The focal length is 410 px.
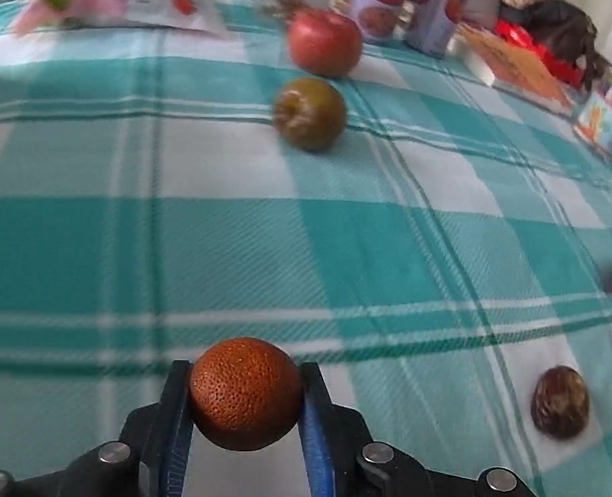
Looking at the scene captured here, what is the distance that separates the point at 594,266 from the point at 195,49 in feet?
1.289

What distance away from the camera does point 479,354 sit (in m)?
0.198

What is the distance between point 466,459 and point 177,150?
0.732 ft

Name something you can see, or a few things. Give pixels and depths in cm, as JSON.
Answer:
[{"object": "small dark brown fruit", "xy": [561, 399], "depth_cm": 17.2}, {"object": "red apple", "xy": [326, 42], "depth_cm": 31.6}, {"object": "bed", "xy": [127, 254], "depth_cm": 17.6}, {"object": "greenish-brown fruit", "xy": [310, 113], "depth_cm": 24.1}]

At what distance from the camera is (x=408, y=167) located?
0.287m

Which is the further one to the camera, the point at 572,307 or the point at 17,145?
the point at 572,307

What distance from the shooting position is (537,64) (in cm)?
58.1

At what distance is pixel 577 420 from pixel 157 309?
0.703 ft

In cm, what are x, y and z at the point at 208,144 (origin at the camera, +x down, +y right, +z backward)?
(-6.4, -5.8, -24.2)

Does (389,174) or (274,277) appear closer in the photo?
(274,277)

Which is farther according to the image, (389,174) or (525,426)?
(389,174)

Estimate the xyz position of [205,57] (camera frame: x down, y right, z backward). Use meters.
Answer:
(-0.164, -0.080, -0.320)

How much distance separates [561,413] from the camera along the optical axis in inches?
6.63

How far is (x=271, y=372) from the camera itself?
3.92 inches

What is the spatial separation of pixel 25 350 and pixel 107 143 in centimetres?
13.6

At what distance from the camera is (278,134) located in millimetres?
267

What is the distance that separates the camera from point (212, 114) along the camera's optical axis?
10.41 inches

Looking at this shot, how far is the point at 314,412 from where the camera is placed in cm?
9.1
